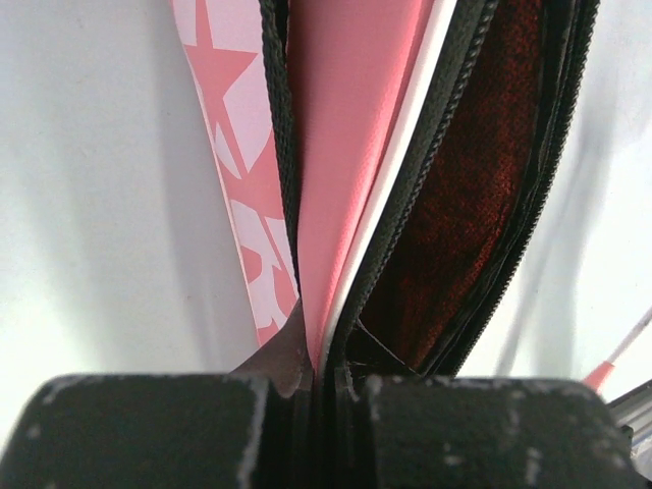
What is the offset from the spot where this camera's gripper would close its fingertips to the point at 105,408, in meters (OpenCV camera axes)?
(-0.017, -0.005, -0.117)

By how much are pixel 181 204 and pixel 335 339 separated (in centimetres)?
18.0

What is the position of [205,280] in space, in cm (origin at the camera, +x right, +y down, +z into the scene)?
(-7.9, 2.0, 25.4)

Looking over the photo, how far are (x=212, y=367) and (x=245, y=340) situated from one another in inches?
1.08

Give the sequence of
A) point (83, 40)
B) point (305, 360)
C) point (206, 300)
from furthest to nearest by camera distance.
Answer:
1. point (206, 300)
2. point (83, 40)
3. point (305, 360)

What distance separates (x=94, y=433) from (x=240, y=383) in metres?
0.012

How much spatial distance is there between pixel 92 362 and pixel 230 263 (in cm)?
9.9

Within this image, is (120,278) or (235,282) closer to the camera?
(120,278)

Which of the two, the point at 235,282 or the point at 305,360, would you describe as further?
the point at 235,282

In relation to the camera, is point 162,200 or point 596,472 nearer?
point 596,472

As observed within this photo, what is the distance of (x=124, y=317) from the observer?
0.235 metres

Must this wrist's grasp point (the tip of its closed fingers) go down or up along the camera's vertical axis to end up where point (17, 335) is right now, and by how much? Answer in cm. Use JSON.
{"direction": "down", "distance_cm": 2.9}

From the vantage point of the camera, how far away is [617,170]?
1.519ft

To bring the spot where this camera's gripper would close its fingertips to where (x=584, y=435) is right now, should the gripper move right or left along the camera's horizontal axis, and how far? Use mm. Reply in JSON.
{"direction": "right", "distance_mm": 22}

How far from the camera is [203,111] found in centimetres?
22.3

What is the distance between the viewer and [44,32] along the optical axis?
191 mm

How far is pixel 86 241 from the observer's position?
21.8 cm

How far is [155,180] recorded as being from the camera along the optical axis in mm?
229

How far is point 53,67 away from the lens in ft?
0.643

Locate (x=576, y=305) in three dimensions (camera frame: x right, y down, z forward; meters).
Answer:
(0.299, 0.067, 0.472)

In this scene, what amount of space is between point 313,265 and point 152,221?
175mm

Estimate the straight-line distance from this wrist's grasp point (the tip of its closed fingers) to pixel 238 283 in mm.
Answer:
129

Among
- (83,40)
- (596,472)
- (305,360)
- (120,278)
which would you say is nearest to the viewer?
(596,472)

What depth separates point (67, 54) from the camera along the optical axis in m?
0.197

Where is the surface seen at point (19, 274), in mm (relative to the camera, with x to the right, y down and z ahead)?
(-163, 13, 206)

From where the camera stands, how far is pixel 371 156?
0.244ft
